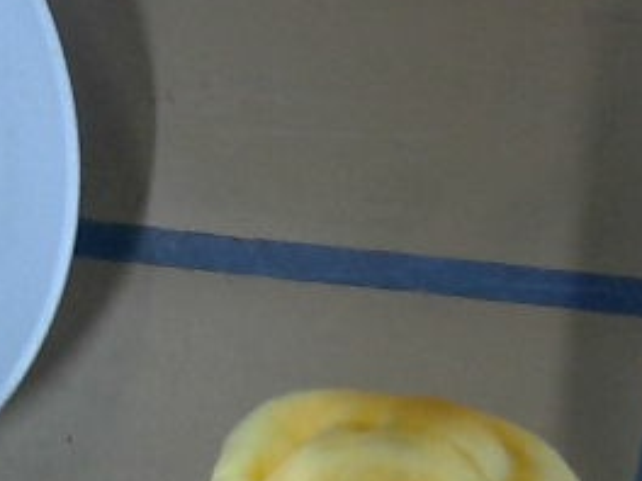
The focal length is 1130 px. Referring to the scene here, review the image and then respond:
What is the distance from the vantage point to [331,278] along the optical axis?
11.77 inches

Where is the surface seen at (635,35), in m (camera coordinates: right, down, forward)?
(0.078, -0.051, 0.289)

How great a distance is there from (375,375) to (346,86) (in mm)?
76

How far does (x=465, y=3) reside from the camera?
0.288m

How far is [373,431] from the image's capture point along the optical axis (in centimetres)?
15.7

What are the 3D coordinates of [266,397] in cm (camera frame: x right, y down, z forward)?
(-1.5, 4.3, 30.4)

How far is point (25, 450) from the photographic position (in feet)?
1.016

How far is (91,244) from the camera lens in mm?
301

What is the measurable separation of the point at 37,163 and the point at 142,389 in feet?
0.221

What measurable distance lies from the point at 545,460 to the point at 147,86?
17.0 cm

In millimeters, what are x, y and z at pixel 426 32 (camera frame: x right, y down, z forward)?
(26, -52, 289)

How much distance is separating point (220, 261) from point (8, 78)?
0.069 meters

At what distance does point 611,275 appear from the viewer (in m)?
0.297

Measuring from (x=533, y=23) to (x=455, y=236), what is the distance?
0.056 metres

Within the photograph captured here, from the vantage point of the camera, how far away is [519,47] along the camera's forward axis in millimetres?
289

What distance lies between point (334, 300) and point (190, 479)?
0.065 meters

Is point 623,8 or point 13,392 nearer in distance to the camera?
point 623,8

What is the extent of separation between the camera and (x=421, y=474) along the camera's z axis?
0.496 ft

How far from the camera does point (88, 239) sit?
30.1 centimetres
